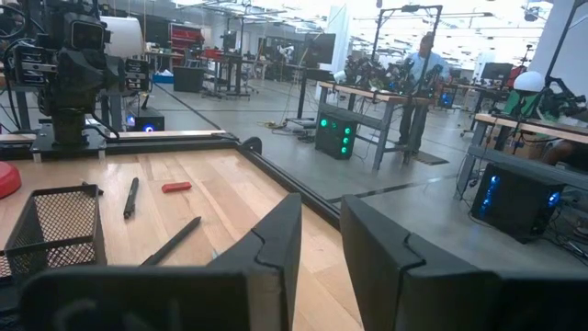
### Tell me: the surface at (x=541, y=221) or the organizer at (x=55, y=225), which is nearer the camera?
The closer one is the organizer at (x=55, y=225).

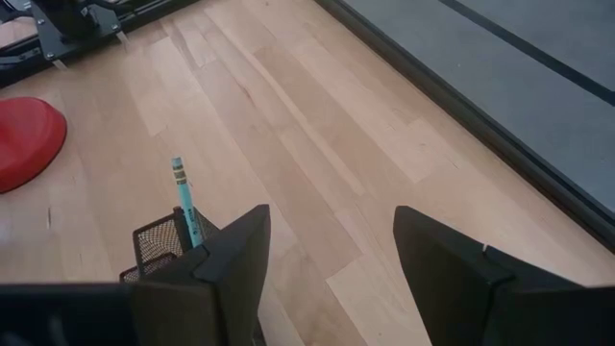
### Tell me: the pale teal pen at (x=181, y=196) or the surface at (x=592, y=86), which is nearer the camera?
The closer one is the pale teal pen at (x=181, y=196).

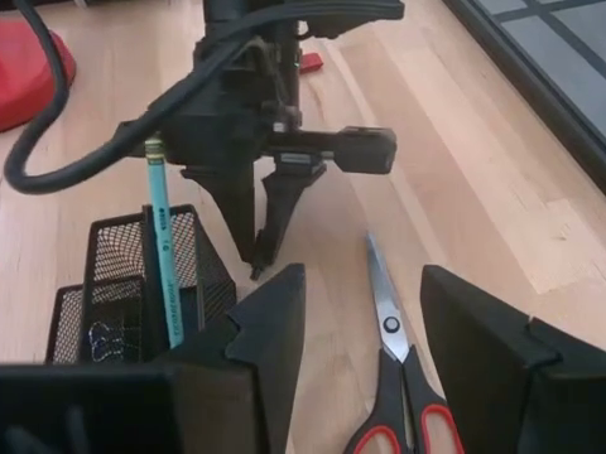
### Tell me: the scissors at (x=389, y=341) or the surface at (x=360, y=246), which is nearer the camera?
The closer one is the scissors at (x=389, y=341).

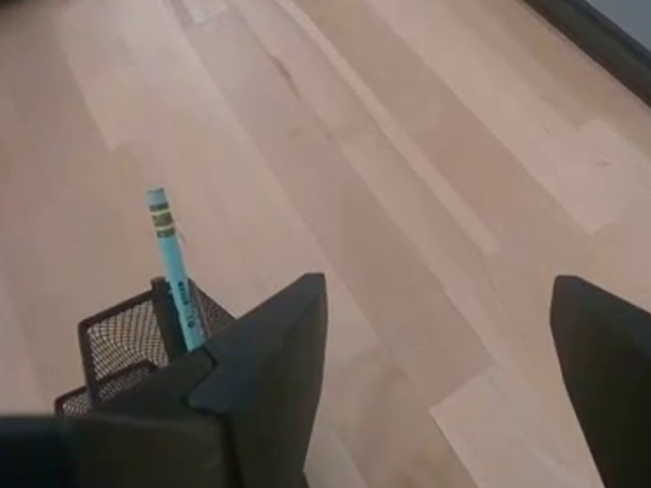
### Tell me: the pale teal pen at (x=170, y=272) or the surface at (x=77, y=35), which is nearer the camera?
The closer one is the pale teal pen at (x=170, y=272).

